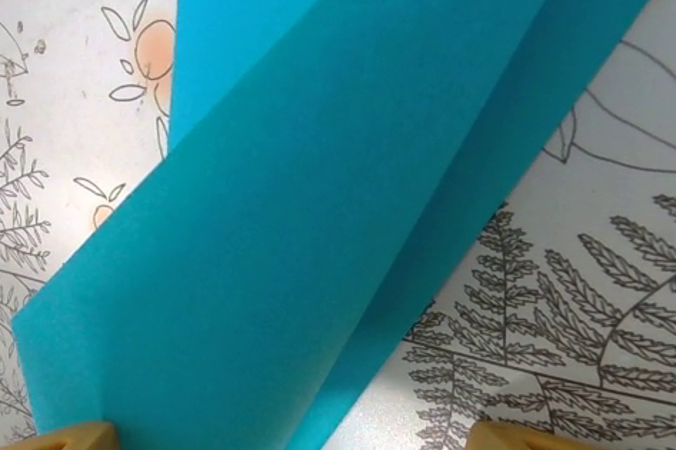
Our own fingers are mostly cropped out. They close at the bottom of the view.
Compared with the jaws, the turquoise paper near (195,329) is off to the left.
